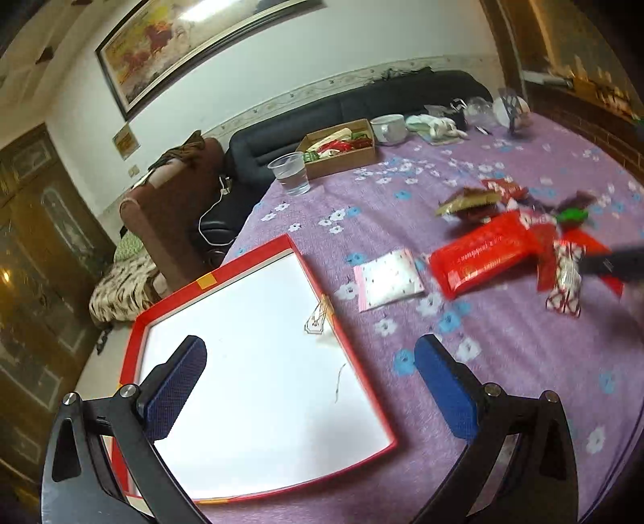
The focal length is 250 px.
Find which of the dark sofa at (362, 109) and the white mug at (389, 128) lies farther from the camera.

That would be the dark sofa.

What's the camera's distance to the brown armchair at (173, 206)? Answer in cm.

Maybe 117.8 centimetres.

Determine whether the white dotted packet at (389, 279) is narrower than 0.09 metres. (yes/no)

yes

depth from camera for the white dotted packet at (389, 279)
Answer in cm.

About 22.0 centimetres from the camera.

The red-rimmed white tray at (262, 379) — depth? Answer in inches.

Its depth is about 7.6 inches.

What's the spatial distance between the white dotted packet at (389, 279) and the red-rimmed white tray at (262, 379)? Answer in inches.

Just about 5.7 inches.

